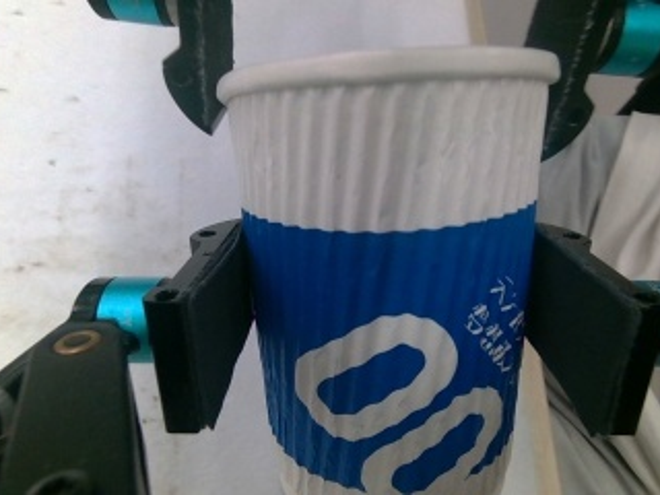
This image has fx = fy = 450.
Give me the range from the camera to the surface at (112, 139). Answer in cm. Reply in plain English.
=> The camera is 20.4 centimetres from the surface at (112, 139).
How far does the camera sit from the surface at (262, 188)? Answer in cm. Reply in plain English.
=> The camera is 7.5 centimetres from the surface at (262, 188).
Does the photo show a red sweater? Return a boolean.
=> False
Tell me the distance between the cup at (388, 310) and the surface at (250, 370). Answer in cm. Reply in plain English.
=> Just about 12.6 centimetres.
